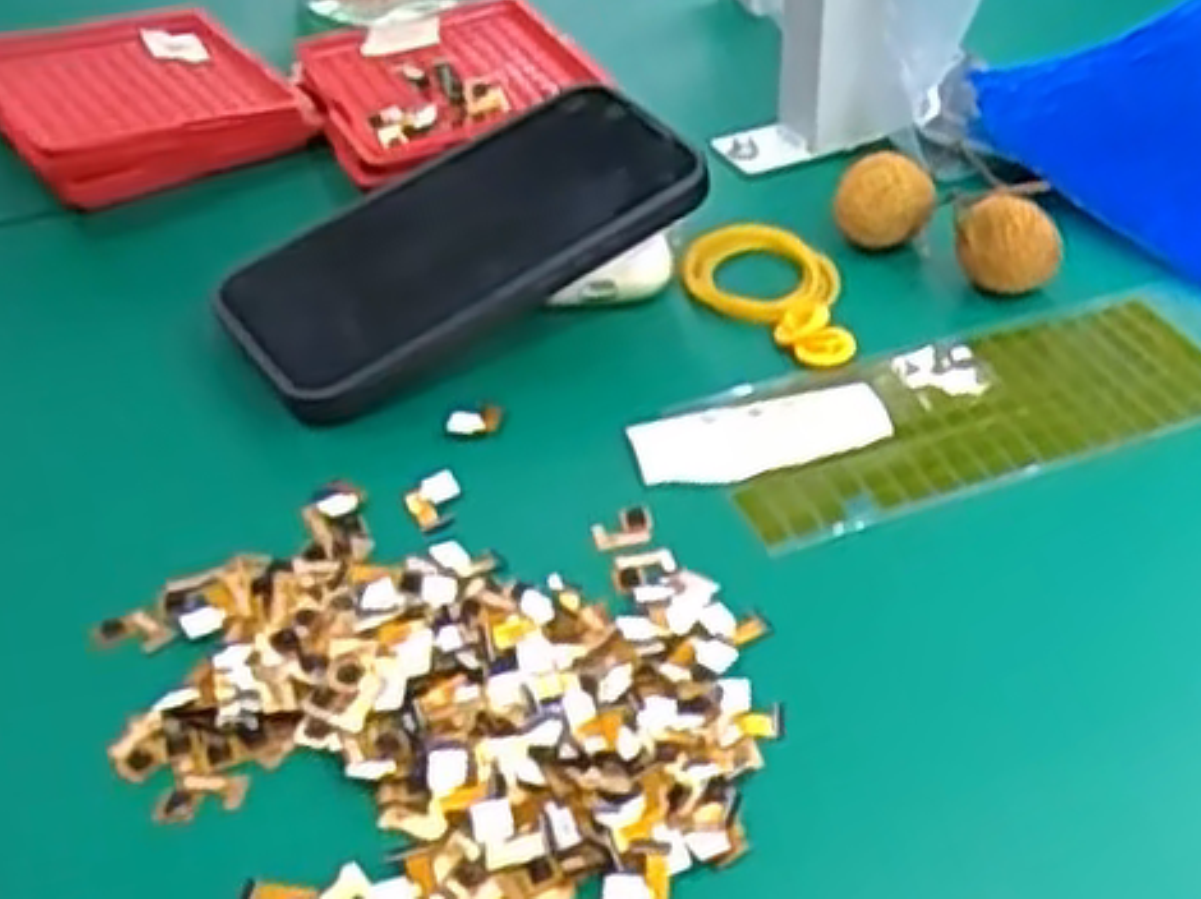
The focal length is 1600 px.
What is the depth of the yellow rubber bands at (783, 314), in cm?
56.9
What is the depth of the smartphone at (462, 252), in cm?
53.6
